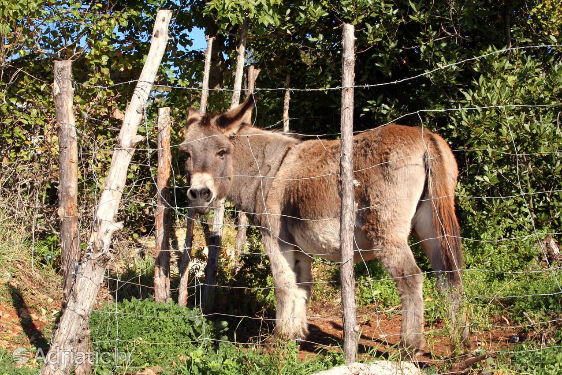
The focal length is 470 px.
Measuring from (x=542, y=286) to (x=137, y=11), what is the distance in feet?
19.1

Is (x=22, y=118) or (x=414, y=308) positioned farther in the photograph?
(x=22, y=118)

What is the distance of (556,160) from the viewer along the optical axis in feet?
18.8

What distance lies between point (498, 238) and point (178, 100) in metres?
4.65

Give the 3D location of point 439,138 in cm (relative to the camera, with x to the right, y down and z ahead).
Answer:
(140, -43, 411)

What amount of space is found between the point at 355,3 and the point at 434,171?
3080mm

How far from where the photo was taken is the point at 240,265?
20.3 ft

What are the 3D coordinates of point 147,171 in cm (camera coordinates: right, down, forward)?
(-184, -22, 642)

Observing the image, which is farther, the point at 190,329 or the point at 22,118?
the point at 22,118

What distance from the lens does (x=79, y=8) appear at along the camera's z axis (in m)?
5.67

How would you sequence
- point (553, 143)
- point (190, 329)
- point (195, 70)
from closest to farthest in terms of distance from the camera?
point (190, 329) → point (553, 143) → point (195, 70)

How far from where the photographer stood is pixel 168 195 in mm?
5016

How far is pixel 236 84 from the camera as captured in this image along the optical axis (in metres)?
5.66

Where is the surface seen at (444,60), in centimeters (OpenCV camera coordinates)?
(208, -162, 593)

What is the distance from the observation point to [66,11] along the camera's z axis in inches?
216

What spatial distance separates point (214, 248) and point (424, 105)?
3.61 meters

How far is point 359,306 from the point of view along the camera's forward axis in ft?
19.0

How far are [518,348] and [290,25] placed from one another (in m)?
4.83

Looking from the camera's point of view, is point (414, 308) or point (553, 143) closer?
point (414, 308)

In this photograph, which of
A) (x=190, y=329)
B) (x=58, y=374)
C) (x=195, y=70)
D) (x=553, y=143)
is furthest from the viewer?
(x=195, y=70)

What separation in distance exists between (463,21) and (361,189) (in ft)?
10.6

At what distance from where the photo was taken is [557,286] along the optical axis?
4828mm

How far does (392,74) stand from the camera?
6883 millimetres
